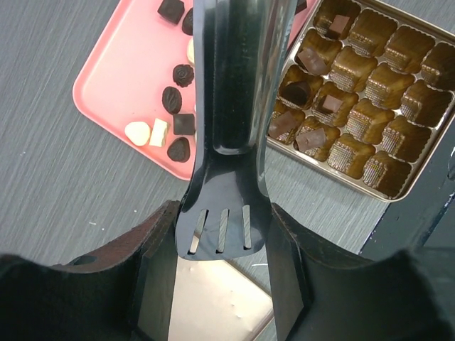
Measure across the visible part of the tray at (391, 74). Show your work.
Actual span ≈ 18.5 cm
Edges: (329, 175), (405, 14)
Span in pixels = √((405 - 329)² + (175 - 14)²) = 178 px
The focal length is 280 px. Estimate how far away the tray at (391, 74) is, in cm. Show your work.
Distance from the camera = focal length · actual span / span in pixels = 280 · 18.5 / 178 = 29.1 cm
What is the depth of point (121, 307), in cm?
6.3
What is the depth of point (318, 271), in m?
0.062
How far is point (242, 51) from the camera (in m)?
0.088
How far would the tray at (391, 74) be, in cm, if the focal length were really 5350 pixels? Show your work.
Distance from the camera = focal length · actual span / span in pixels = 5350 · 18.5 / 178 = 556.0 cm
